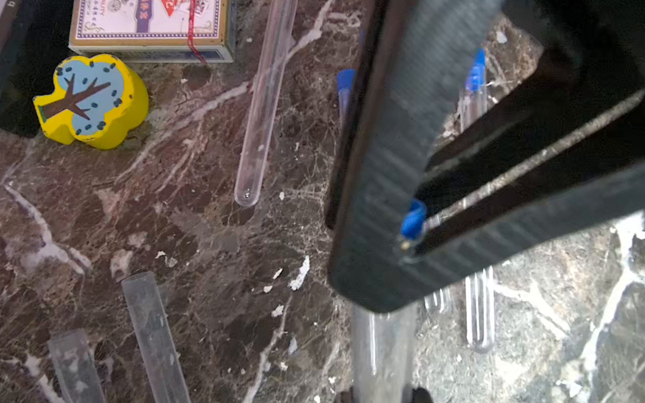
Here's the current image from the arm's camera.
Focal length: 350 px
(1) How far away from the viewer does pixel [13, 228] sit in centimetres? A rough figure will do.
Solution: 23 cm
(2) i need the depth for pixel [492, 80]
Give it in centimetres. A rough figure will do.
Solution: 20 cm
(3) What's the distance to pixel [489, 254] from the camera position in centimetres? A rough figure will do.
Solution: 6 cm
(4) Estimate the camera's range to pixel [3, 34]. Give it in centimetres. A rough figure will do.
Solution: 22 cm
